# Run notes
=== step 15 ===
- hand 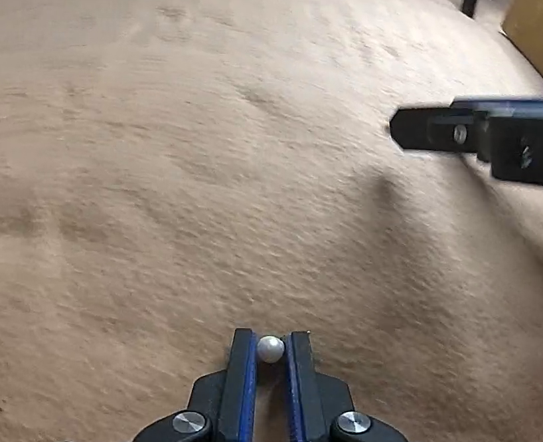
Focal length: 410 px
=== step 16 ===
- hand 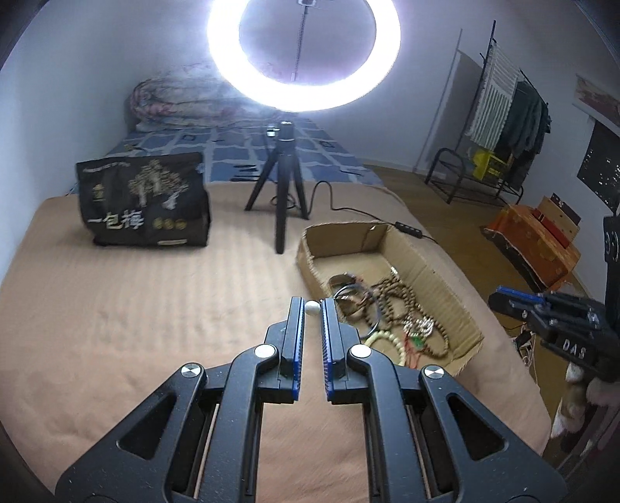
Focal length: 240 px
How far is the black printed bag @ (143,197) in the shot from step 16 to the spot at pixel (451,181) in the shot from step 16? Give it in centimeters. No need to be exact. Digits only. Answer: 259
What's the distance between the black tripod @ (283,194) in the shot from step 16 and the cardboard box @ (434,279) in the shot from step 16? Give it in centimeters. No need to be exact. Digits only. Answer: 27
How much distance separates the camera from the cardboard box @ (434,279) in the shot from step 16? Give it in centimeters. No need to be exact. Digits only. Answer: 32
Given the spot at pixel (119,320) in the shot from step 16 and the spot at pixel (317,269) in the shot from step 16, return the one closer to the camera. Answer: spot at pixel (119,320) in the shot from step 16
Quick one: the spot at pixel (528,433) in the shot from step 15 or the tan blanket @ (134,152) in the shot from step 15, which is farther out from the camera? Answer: tan blanket @ (134,152) in the shot from step 15
